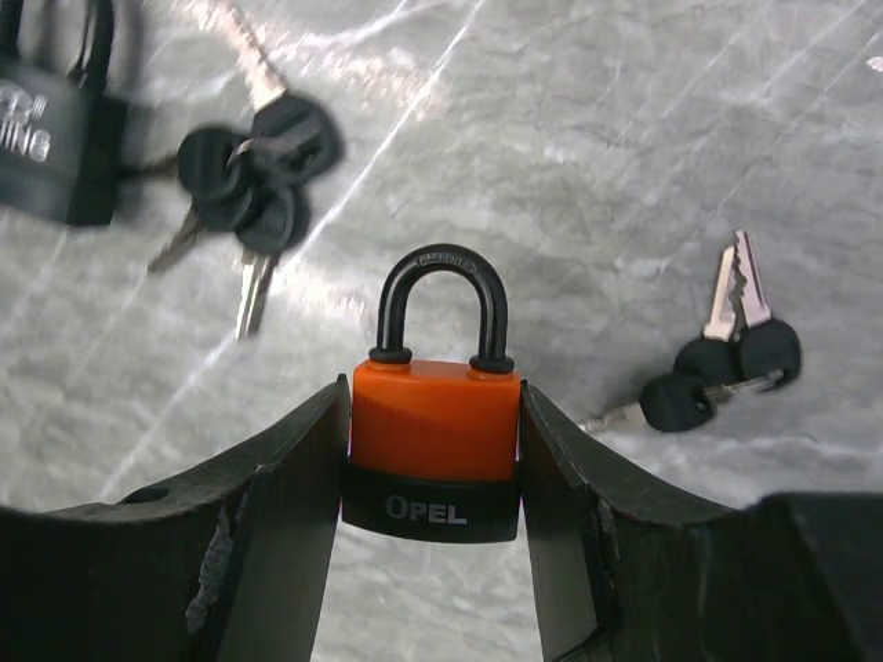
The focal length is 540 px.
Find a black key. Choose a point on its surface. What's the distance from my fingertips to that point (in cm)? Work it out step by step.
Where the fingertips would meet: pixel (432, 395), depth ≈ 14.9 cm
Black key: pixel (676, 403), depth ≈ 18.2 cm
Ahead = object depth - fingertip depth = 18.2 - 14.9 = 3.3 cm
Right of the fingertips ≈ 8.1 cm
Down from the fingertips ≈ 0.7 cm
Distance = sqrt(ahead^2 + right^2 + down^2) = sqrt(3.3^2 + 8.1^2 + 0.7^2) = 8.8 cm
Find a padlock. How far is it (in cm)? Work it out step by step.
Position in the image: (431, 475)
Edge pixels: (431, 246), (431, 541)
Size in pixels = 541 - 246 = 295 px
Actual size ≈ 7.2 cm
Depth = focal length * actual size / size in pixels = 540 * 7.2 / 295 = 13.2 cm
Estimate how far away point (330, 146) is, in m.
0.18
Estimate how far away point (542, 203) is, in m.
0.18
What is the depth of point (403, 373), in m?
0.13
